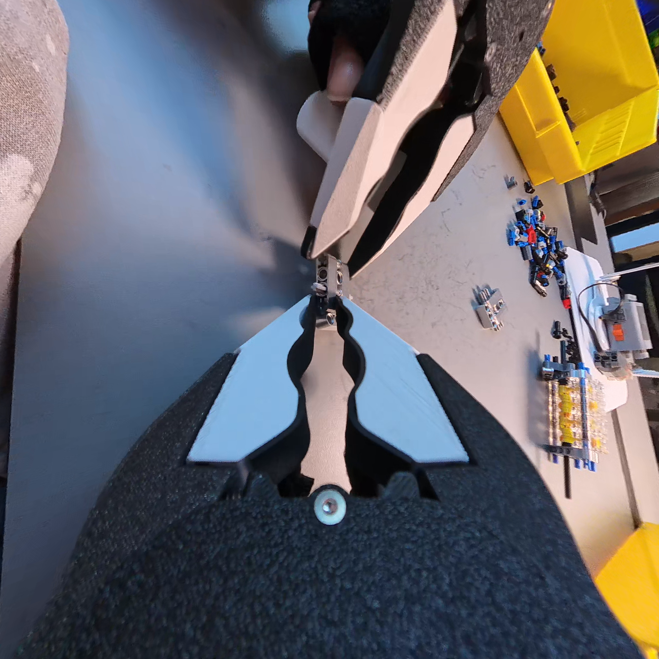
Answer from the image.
Verify: the surface at <288, 225> has smaller depth from the camera than the surface at <455, 293>.
Answer: yes
distance from camera to the surface at <507, 409>, in mm? Digits only.
Answer: 250
Can you tell how much farther the camera is from the surface at <603, 518> than from the surface at <30, 15>, in mm? Digits only.
Answer: 248
